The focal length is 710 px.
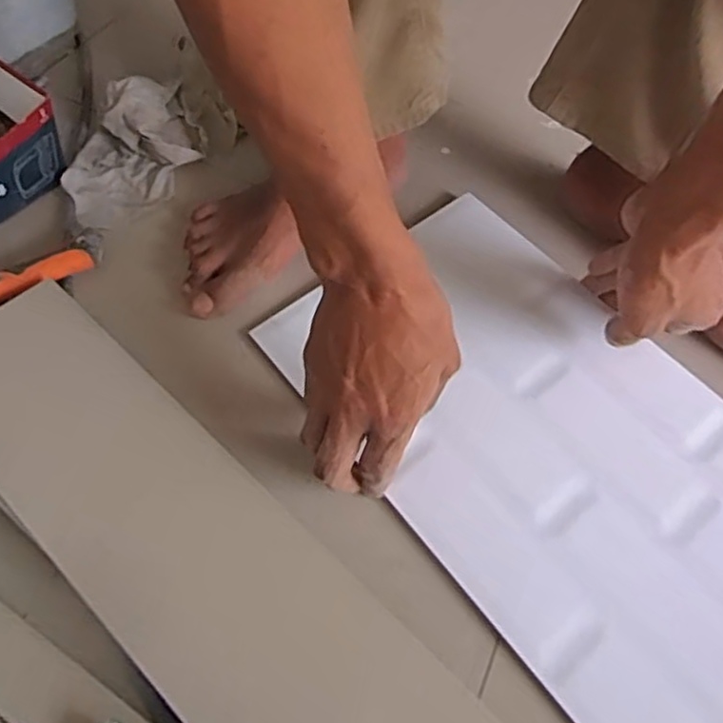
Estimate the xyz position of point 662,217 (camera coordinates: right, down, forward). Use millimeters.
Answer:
(180, -93, 447)

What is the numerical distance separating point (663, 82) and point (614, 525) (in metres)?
0.312

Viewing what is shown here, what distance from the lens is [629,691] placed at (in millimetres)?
480

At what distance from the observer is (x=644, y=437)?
55.9 cm

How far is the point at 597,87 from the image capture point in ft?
1.809

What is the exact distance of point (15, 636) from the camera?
1.400ft

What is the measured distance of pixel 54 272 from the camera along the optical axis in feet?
1.745

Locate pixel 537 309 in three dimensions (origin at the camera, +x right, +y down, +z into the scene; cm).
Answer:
(13.9, -5.0, 60.1)

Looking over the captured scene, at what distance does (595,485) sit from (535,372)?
87 mm

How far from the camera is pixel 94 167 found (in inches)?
24.14

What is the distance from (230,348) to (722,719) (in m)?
0.376

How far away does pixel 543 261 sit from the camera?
627mm

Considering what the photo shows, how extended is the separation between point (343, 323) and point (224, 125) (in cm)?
33.8

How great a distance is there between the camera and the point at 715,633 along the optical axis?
0.509 metres

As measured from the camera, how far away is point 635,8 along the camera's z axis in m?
0.499

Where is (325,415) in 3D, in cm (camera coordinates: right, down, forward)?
(-2.5, 2.7, 45.0)

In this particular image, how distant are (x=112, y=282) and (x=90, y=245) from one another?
0.113ft

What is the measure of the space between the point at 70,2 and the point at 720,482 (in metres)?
0.717
